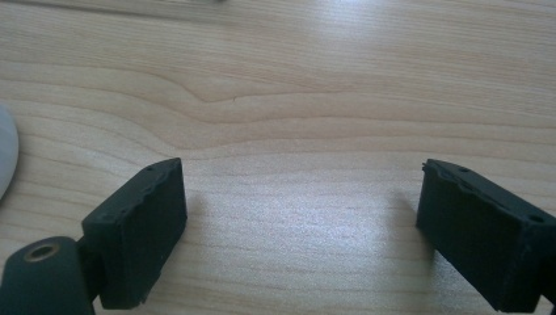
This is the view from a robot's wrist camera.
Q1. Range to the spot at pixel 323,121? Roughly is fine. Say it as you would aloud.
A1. One hundred twenty-two millimetres.

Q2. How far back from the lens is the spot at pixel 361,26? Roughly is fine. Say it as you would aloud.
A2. One hundred fifty millimetres.

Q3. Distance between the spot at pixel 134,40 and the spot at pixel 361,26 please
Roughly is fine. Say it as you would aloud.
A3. One hundred eighteen millimetres.

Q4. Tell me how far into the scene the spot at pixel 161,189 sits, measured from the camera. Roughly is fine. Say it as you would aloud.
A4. Seventy-three millimetres.

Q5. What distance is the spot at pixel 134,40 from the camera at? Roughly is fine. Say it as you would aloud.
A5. One hundred forty-six millimetres.

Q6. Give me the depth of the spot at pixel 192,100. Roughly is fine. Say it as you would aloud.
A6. One hundred twenty-seven millimetres.

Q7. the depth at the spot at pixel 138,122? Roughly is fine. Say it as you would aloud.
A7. One hundred twenty-one millimetres.

